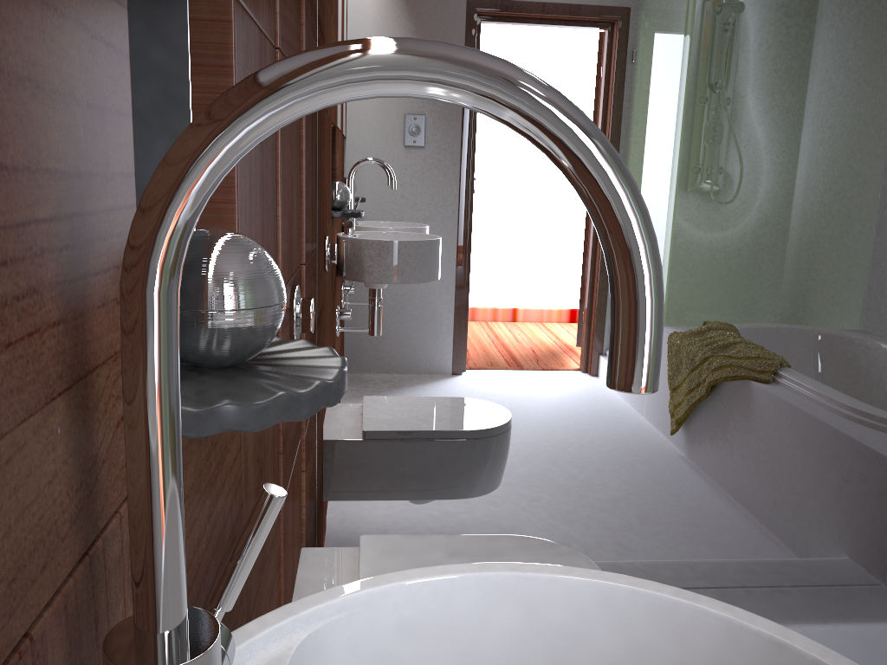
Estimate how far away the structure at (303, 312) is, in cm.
122.1
